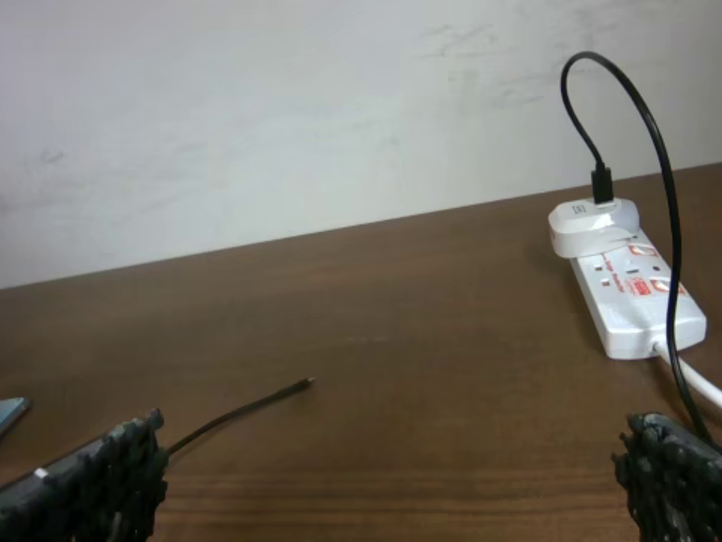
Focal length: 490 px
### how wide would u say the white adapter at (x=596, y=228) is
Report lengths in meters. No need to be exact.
0.04

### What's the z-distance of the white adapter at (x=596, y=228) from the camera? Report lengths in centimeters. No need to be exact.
39

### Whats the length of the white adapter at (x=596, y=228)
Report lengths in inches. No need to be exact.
3

